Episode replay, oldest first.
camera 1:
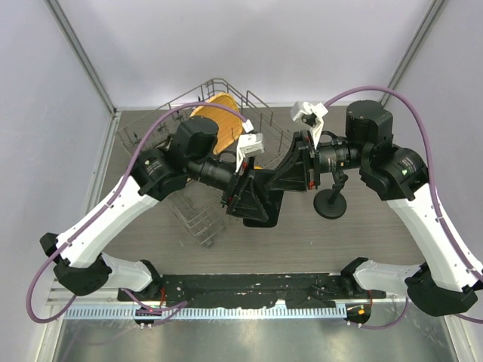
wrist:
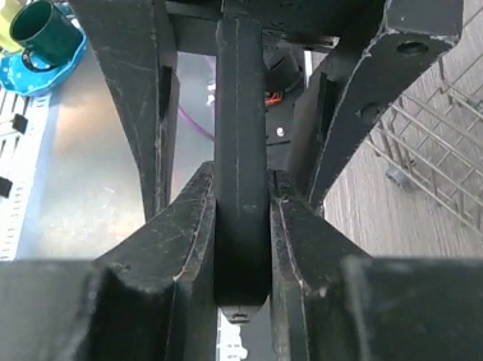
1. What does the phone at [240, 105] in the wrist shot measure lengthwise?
7.5 cm.
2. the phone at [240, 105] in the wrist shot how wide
1.2 cm.
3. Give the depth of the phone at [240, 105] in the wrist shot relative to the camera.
12.0 cm.
